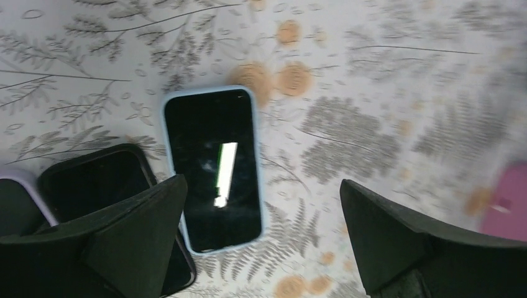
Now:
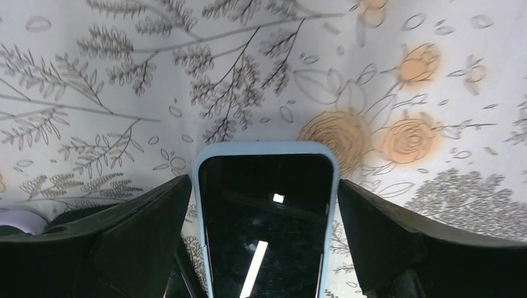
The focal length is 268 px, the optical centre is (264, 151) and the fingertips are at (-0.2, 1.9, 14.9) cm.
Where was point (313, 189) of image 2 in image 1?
[242, 116]
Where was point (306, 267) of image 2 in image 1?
[247, 178]
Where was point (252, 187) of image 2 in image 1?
[201, 119]
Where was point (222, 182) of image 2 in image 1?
[180, 118]
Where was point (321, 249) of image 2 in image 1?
[253, 162]
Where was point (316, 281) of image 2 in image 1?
[256, 191]
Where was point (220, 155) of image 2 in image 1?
[177, 96]
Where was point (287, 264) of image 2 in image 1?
[234, 177]
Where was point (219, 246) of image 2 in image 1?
[184, 171]
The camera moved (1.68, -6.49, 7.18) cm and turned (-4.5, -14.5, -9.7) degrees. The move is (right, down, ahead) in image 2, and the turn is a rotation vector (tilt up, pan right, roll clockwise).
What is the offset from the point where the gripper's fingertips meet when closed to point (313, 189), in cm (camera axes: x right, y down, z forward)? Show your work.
Same point in image 1: (242, 116)
Lens distortion: small
Corrected for the turn = (242, 116) rotated by (4.5, 14.5, 9.7) degrees = (318, 96)
Parallax in y = 96 − 189 = -93 px
Pixels from centre = 96 − 151 = -55 px
Depth = (focal length × move down − pixels from centre × move ahead) / parallax = (268 × (-6.49) − (-55) × 7.18) / (-93) = (-1739.32 − (-394.9)) / (-93) = -1344.42 / (-93) = 14.5 cm
Right of the camera = (x − centre x) × depth / focal length = (313 − 264) × 14.5 / 268 = 2.7 cm
Down from the camera = (y − centre y) × depth / focal length = (189 − 151) × 14.5 / 268 = 2.1 cm
From the fingertips = (right, down, depth) − fingertips = (2.7, 2.1, 14.5) − (-0.2, 1.9, 14.9) = (2.9, 0.2, -0.4) cm
Would the fingertips close on that exact spot? maybe
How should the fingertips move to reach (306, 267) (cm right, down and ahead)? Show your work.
Same point in image 1: (247, 178)
Lens distortion: small
Corrected for the turn = (247, 178) rotated by (4.5, 14.5, 9.7) degrees = (312, 160)
Parallax in y = 160 − 267 = -107 px
Pixels from centre = 160 − 151 = 9 px
Depth = (focal length × move down − pixels from centre × move ahead) / parallax = (268 × (-6.49) − 9 × 7.18) / (-107) = (-1739.32 − 64.62) / (-107) = -1803.94 / (-107) = 16.9 cm
Right of the camera = (x − centre x) × depth / focal length = (306 − 264) × 16.9 / 268 = 2.6 cm
Down from the camera = (y − centre y) × depth / focal length = (267 − 151) × 16.9 / 268 = 7.3 cm
From the fingertips = (right, down, depth) − fingertips = (2.6, 7.3, 16.9) − (-0.2, 1.9, 14.9) = (2.8, 5.4, 2.0) cm
Would the fingertips close on that exact spot? no
